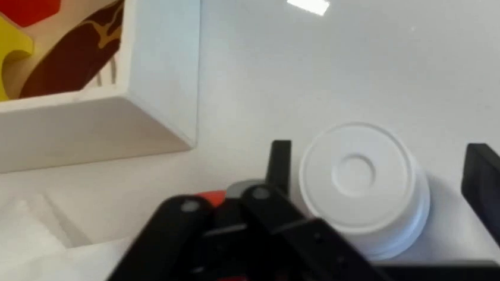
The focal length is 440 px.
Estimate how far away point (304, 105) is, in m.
0.21
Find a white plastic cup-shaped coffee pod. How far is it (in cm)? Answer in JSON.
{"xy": [362, 180], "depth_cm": 15.0}
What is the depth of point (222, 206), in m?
0.12
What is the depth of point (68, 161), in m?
0.21
